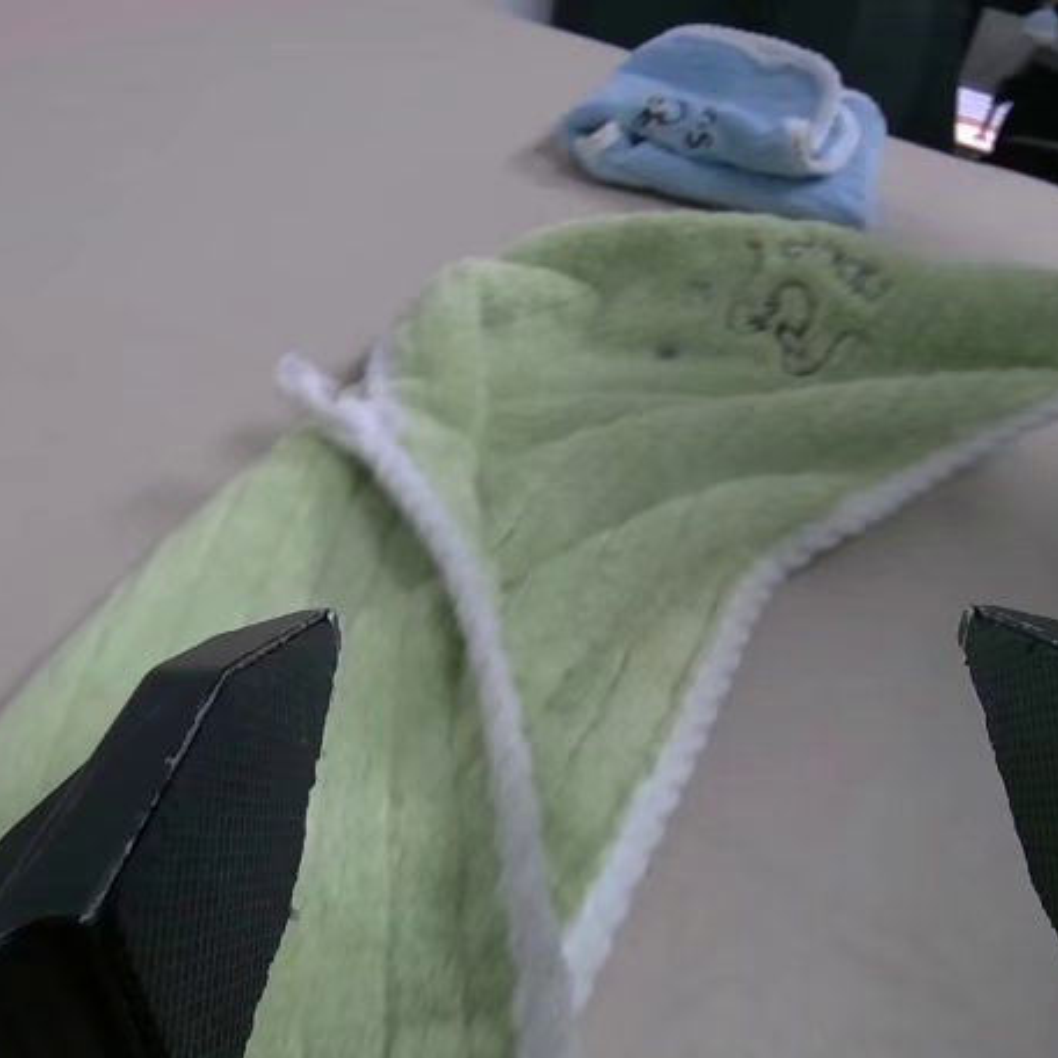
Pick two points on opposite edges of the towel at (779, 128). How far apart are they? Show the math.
Physical span: about 14.2 cm
Opposite edges: (599, 92), (879, 148)
Apparent span = sqrt((879 - 599)^2 + (148 - 92)^2) = 286 px
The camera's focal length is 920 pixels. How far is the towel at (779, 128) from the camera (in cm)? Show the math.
Distance = focal length * physical span / apparent span = 920 * 14.2 / 286 = 45.7 cm
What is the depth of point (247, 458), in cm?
23.6
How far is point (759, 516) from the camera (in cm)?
23.3
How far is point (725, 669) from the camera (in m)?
0.195
